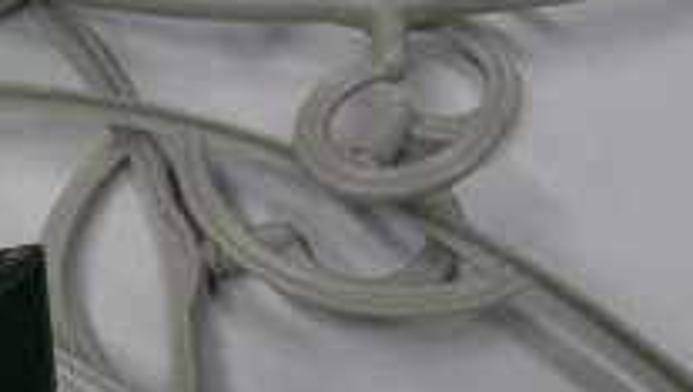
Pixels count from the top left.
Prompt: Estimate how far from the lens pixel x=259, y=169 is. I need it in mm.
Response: 253

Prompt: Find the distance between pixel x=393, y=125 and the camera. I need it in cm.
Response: 23.9

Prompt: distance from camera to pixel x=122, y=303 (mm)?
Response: 223

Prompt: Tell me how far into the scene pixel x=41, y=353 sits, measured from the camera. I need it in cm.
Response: 8.1

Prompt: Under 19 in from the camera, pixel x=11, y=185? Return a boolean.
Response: true

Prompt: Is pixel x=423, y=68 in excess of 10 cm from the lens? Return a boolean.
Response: true

